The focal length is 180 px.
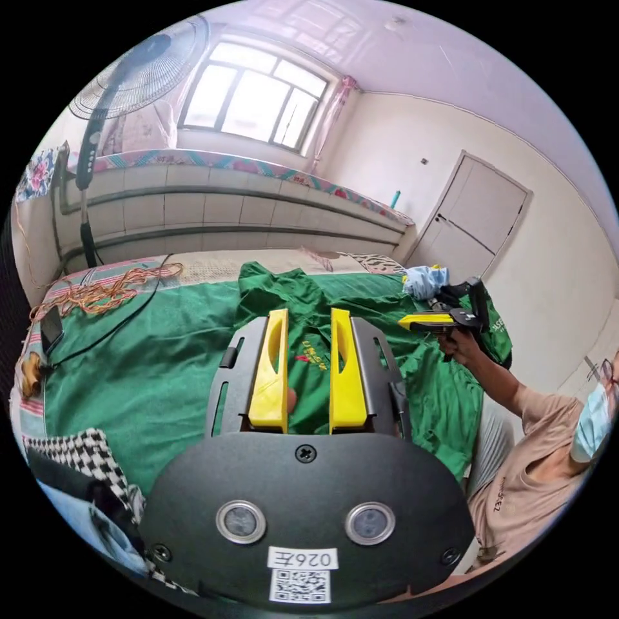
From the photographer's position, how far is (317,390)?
1.236ft

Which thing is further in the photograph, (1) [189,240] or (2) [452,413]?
(1) [189,240]

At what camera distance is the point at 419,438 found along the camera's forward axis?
35.4 cm

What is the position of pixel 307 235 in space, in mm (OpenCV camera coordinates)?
(-36, -749, 1618)

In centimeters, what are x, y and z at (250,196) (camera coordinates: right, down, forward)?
(-41.2, -80.7, 104.1)

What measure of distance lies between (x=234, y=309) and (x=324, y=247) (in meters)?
1.616

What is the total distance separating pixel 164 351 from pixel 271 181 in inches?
48.69

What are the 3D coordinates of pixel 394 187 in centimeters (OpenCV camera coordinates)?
(151.7, -232.4, 261.7)

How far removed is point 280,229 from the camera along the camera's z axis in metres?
1.400

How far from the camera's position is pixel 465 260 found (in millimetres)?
2186

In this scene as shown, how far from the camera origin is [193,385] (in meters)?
0.310

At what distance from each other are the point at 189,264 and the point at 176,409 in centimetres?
51.9

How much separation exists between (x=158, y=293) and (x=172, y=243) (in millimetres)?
809

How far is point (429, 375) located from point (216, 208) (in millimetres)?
1449

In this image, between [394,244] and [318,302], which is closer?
[318,302]

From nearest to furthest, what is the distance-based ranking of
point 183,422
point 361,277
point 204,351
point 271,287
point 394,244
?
point 183,422 < point 204,351 < point 271,287 < point 361,277 < point 394,244

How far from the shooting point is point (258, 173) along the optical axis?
94.7cm

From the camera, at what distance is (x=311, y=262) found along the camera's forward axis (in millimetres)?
889

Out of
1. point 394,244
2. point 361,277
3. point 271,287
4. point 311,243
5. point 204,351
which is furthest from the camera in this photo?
point 394,244

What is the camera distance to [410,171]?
7.577 ft

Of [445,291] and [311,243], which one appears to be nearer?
[445,291]

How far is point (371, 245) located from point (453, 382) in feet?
7.483

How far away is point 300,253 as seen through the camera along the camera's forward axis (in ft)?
3.056
